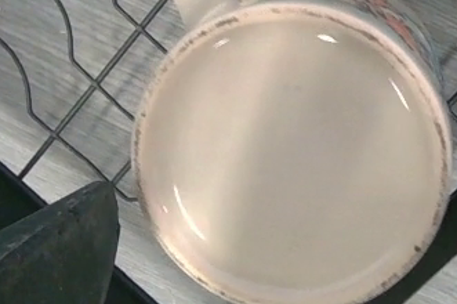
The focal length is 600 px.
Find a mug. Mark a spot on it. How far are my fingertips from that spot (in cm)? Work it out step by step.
Where the fingertips would meet: pixel (289, 198), depth: about 14.9 cm
Mug: pixel (290, 149), depth: about 13.6 cm
Ahead = object depth - fingertip depth = 13.6 - 14.9 = -1.3 cm
Right of the fingertips: about 0.0 cm
Down from the fingertips: about -1.3 cm
Total distance = sqrt(ahead^2 + right^2 + down^2) = sqrt((-1.3)^2 + 0.0^2 + (-1.3)^2) = 1.8 cm
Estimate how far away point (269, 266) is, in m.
0.141
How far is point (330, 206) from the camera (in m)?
0.137
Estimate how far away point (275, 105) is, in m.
0.134
